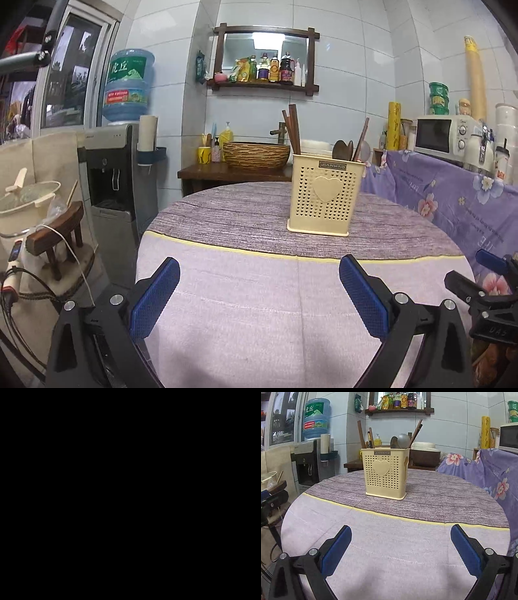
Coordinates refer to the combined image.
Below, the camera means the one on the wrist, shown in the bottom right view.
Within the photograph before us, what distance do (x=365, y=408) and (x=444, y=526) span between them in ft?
4.94

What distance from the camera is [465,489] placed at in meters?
0.45

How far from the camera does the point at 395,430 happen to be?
1.25 meters

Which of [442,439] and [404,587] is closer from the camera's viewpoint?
[404,587]

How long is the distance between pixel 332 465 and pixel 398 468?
1.00 metres

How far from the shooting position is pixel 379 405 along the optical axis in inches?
42.72

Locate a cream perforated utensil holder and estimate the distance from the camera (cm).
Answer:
(386, 473), 36.1 cm

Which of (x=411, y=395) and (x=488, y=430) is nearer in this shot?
(x=488, y=430)

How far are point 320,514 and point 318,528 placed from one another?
0.06 m

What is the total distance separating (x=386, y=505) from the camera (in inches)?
13.98

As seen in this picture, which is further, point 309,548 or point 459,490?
point 459,490

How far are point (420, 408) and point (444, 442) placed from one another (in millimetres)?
460

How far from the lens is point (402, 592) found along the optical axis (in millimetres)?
128

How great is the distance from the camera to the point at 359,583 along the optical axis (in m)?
0.14

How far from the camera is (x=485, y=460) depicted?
0.82 m

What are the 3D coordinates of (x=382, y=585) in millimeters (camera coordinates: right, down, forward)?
(-13, 125, 138)

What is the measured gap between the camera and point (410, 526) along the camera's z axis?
263 mm

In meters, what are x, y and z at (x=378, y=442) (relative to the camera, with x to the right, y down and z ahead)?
(-0.135, -0.598, 1.289)
